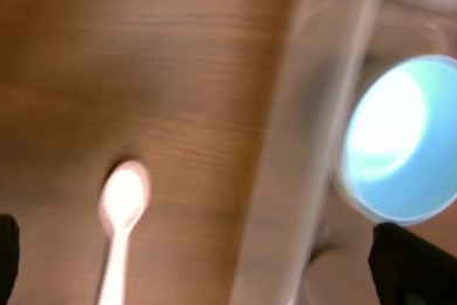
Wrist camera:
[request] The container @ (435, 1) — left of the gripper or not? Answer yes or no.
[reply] No
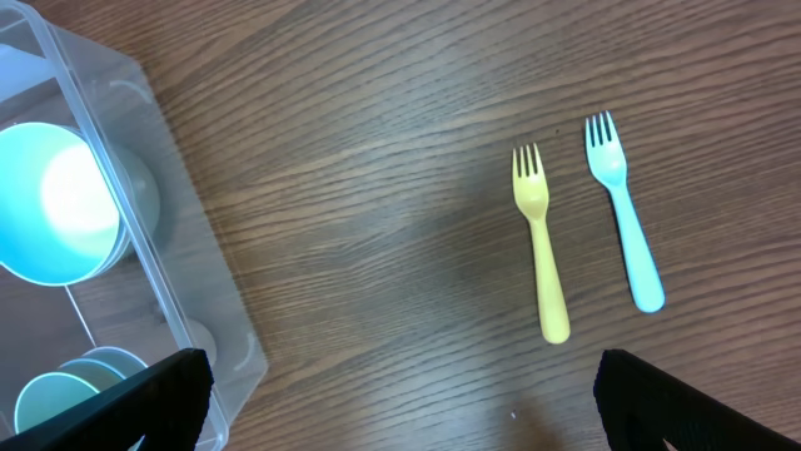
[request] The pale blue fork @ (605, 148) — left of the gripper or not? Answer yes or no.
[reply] No
